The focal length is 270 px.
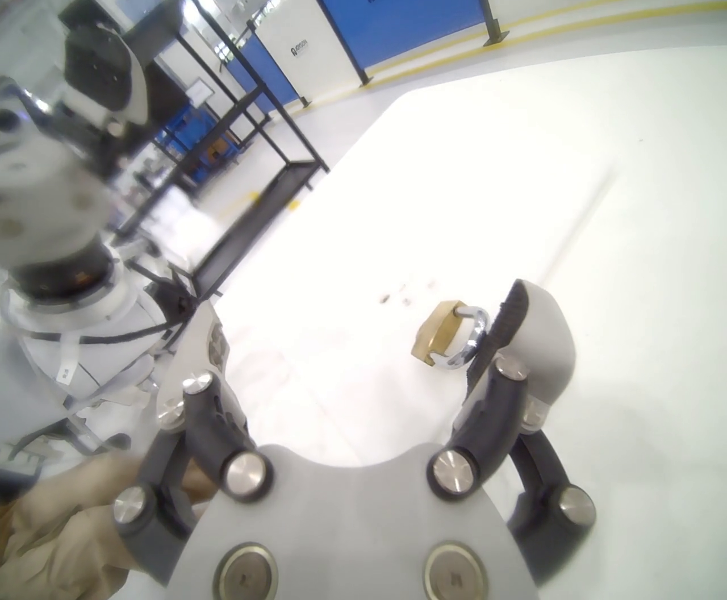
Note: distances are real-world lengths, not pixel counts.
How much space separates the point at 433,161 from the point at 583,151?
0.531 feet

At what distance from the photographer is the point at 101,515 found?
0.471m

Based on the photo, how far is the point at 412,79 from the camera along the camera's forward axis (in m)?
2.173

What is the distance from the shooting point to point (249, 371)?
32.9 centimetres

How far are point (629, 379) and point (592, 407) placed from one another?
2.4 centimetres

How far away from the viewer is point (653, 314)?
0.144 meters

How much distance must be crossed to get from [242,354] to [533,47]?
218.9 cm

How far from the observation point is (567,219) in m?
0.203

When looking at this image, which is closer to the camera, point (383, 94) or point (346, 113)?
point (383, 94)

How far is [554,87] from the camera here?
0.288 metres

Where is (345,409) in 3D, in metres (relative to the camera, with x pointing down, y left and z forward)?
(0.099, 0.010, 0.224)

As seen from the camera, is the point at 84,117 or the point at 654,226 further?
the point at 654,226

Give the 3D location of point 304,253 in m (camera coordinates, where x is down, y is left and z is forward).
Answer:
(-0.055, 0.079, 0.410)

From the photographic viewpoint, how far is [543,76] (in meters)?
0.309

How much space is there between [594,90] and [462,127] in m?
0.141

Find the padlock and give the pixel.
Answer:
(439, 334)

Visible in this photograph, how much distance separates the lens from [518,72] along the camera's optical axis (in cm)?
34.2

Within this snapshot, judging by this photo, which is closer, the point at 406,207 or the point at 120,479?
the point at 406,207
